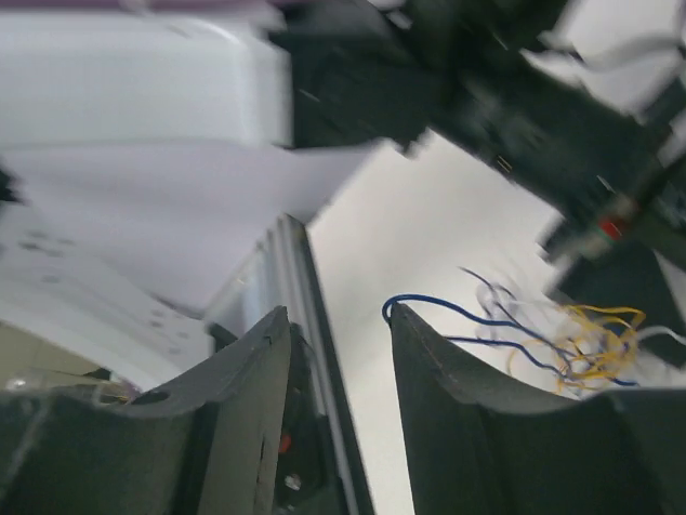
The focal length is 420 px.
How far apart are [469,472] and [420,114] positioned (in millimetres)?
173

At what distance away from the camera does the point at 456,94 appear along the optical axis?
0.204 metres

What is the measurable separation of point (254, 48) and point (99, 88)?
2.66 inches

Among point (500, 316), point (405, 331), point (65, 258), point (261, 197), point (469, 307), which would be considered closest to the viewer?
point (405, 331)

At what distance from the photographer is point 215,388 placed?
0.078 meters

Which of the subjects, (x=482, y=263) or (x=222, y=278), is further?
(x=222, y=278)

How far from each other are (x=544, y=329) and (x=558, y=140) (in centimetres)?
15.2

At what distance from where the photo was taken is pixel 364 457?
375 mm

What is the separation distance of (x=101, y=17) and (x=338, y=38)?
94 mm

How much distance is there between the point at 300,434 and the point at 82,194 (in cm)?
44.8

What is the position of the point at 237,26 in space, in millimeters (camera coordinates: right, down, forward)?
(-43, -94, 172)

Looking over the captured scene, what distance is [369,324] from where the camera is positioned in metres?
0.437

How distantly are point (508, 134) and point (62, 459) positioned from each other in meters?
0.212

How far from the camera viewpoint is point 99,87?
0.176m

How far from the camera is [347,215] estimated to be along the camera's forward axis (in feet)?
1.798

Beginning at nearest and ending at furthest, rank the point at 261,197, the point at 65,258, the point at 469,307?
1. the point at 65,258
2. the point at 469,307
3. the point at 261,197

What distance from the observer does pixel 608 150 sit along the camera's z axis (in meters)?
0.189

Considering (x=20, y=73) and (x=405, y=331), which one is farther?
(x=20, y=73)

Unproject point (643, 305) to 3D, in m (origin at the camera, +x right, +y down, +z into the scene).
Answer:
(0.170, 0.027, 0.235)

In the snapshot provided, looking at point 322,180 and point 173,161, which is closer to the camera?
point 173,161

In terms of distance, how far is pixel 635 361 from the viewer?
247 millimetres

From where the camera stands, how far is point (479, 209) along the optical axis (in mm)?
383

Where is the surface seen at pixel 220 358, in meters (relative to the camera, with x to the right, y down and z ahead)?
(-0.028, 0.023, 0.096)
